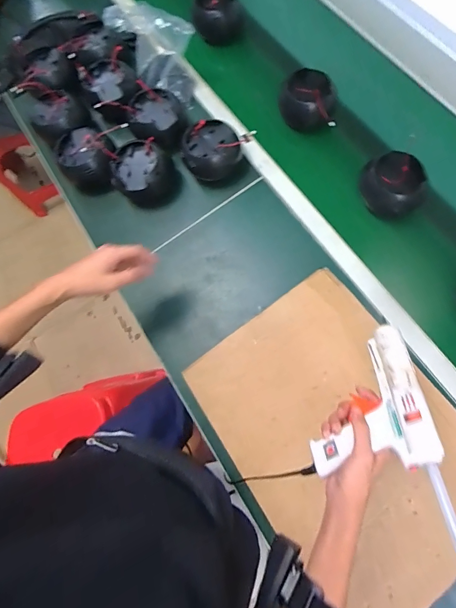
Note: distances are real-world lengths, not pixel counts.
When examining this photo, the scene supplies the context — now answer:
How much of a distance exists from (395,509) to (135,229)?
70.6 cm

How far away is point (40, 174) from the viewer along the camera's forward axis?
1.797m

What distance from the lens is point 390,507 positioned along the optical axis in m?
0.615

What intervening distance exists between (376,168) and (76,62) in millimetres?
734

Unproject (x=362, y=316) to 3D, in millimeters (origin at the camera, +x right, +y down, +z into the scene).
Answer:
(247, 19, 634)

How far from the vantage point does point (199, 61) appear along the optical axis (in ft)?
3.021

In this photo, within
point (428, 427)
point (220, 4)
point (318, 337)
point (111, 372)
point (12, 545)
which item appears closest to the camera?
point (12, 545)

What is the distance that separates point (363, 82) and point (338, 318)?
2.479 ft

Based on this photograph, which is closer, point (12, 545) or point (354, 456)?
point (12, 545)

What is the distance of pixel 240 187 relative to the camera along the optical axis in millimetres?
760

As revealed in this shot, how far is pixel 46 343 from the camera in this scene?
5.154ft

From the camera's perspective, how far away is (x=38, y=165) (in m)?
1.758

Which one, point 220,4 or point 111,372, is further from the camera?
point 111,372

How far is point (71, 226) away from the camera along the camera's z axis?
73.89 inches

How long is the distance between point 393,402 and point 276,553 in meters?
0.221

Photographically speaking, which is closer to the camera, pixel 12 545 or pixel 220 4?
pixel 12 545

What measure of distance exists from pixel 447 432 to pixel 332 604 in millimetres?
357

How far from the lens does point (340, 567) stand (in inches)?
16.21

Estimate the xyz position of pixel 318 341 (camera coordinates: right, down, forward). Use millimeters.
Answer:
(171, 65, 661)

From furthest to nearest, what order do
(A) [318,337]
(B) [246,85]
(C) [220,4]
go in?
1. (B) [246,85]
2. (C) [220,4]
3. (A) [318,337]

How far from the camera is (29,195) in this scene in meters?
1.587

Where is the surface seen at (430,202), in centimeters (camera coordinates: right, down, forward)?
(41.3, -20.6, 65.5)

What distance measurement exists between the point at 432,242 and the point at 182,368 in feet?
1.880
